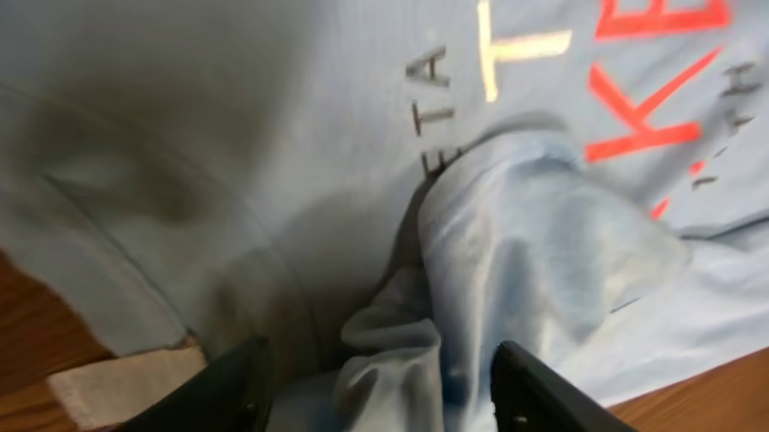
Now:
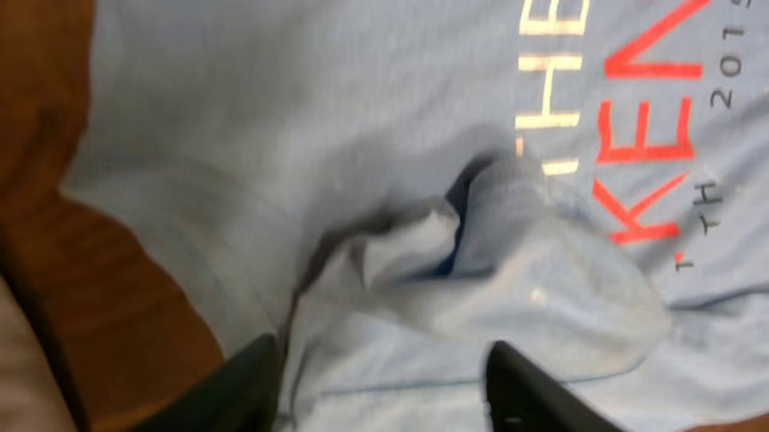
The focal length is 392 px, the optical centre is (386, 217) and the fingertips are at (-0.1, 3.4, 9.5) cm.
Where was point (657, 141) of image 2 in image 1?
[680, 3]
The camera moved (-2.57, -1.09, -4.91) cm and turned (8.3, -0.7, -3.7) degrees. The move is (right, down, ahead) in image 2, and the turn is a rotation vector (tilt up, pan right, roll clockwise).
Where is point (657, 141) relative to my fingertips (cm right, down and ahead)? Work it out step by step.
In image 1: (680, 3)
Lens distortion: small
Corrected for the turn = (680, 3) rotated by (-8.3, 0.7, 3.7) degrees = (680, 88)
Shift in y = 88 - 141 = -53 px
Pixels from centre = 88 - 217 = -129 px
Depth = (focal length × move down - pixels from centre × move ahead) / shift = (392 × (-1.09) - (-129) × (-4.91)) / (-53) = (-427.28 - 633.39) / (-53) = -1060.67 / (-53) = 20.0 cm
Right of the camera ≈ 14.0 cm
Down from the camera ≈ -4.0 cm
From the fingertips = (right, down, depth) - fingertips = (14.0, -4.0, 20.0) - (-0.1, 3.4, 9.5) = (14.1, -7.4, 10.5) cm
Would closing now pinch that exact spot? no
